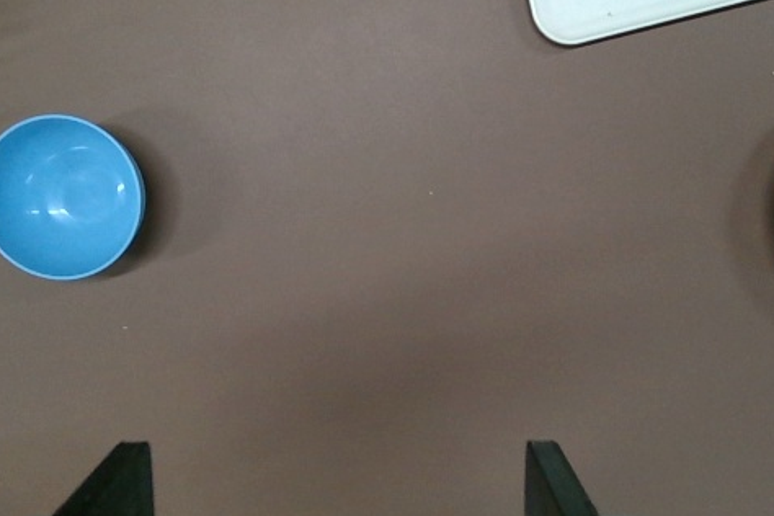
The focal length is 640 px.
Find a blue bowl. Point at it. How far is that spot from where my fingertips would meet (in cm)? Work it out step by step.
Where the fingertips would meet: pixel (341, 455), depth ≈ 16.4 cm
Blue bowl: pixel (57, 185), depth ≈ 54.8 cm
Forward = object depth - fingertip depth = 54.8 - 16.4 = 38.4 cm
Right of the fingertips ≈ -27.0 cm
Down from the fingertips ≈ -8.9 cm
Total distance = sqrt(forward^2 + right^2 + down^2) = sqrt(38.4^2 + (-27.0)^2 + (-8.9)^2) = 47.8 cm
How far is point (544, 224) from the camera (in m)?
0.56
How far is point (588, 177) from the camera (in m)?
0.56
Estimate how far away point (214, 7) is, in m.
0.55
